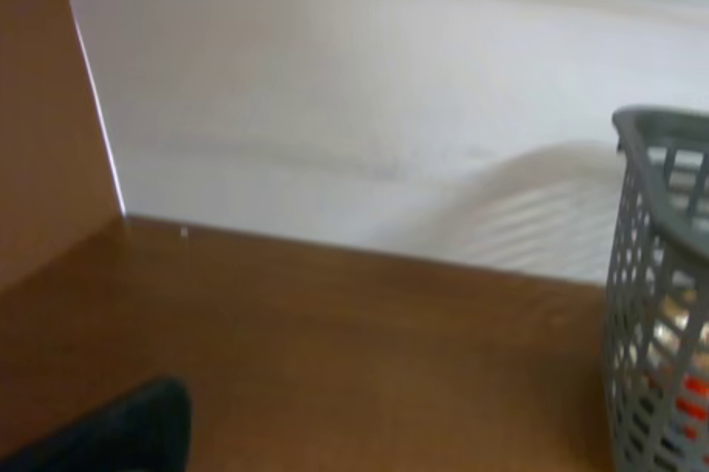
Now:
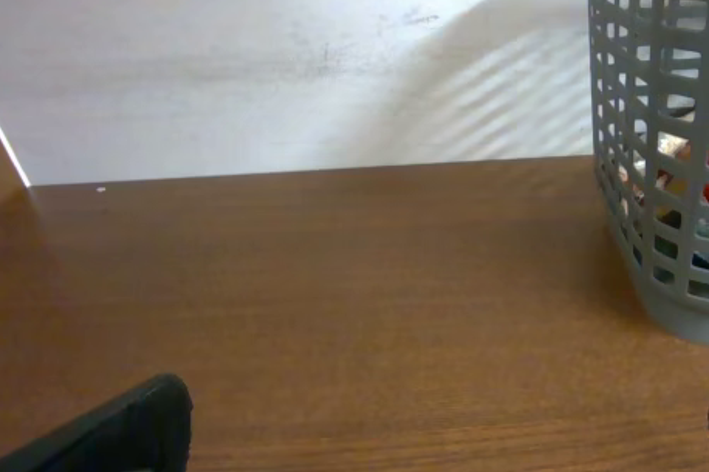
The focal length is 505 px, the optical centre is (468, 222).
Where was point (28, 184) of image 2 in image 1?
[124, 213]
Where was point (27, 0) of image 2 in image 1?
[165, 78]
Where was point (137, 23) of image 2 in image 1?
[246, 111]
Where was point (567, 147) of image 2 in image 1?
[584, 275]
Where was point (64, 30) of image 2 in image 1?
[187, 104]
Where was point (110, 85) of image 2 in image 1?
[212, 152]
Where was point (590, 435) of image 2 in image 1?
out of view
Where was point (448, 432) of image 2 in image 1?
out of view
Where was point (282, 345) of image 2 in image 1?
[324, 438]
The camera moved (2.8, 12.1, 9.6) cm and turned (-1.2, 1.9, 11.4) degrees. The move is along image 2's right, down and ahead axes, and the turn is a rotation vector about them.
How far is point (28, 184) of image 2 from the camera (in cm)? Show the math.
In image 1: (124, 213)
Lens distortion: small
Corrected for the turn = (124, 213) rotated by (1.2, -1.9, -11.4) degrees = (103, 274)
Parallax in y = 274 − 184 = 90 px
Pixels from centre = 274 − 222 = 52 px
Depth = (focal length × move down − pixels from centre × move ahead) / parallax = (505 × 12.1 − 52 × 9.6) / 90 = (6110.5 − 499.2) / 90 = 5611.3 / 90 = 62.3 cm
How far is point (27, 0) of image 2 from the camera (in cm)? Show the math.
In image 1: (165, 78)
Lens distortion: small
Corrected for the turn = (165, 78) rotated by (1.2, -1.9, -11.4) degrees = (116, 130)
Parallax in y = 130 − 0 = 130 px
Pixels from centre = 130 − 222 = -92 px
Depth = (focal length × move down − pixels from centre × move ahead) / parallax = (505 × 12.1 − (-92) × 9.6) / 130 = (6110.5 − (-883.2)) / 130 = 6993.7 / 130 = 53.8 cm
